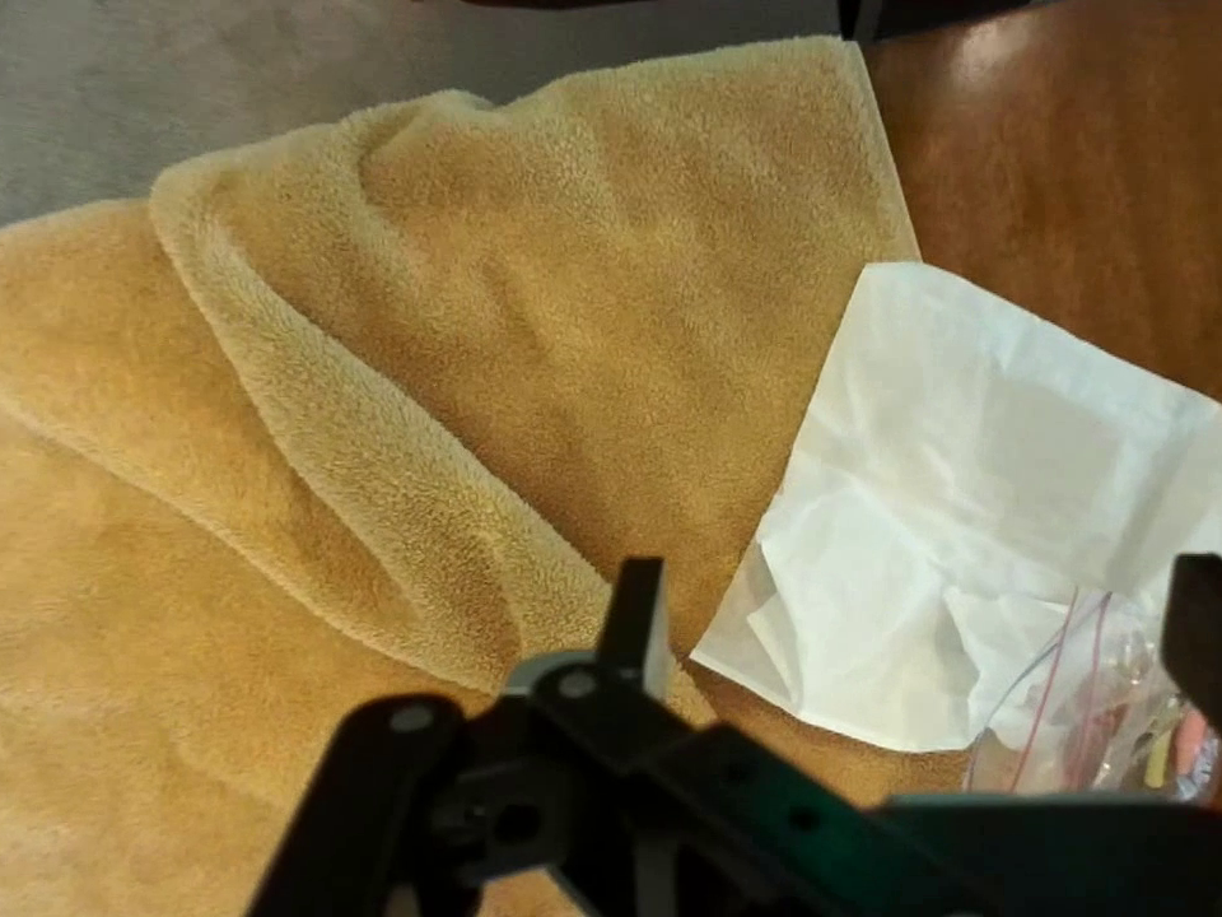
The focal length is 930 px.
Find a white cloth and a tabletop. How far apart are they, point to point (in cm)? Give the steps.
White cloth: pixel (943, 497), depth: about 39.6 cm
Tabletop: pixel (1134, 166), depth: about 38.5 cm
Offset in the image plane: about 15.7 cm
Depth offset = 39.6 - 38.5 = 1.1 cm
Distance = sqrt(offset in the image plane^2 + depth offset^2) = sqrt(15.7^2 + 1.1^2) = 15.7 cm
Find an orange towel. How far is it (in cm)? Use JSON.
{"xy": [638, 320], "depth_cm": 40.5}
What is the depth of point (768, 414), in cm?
40.9
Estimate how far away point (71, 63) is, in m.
1.179
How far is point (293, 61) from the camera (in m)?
1.164
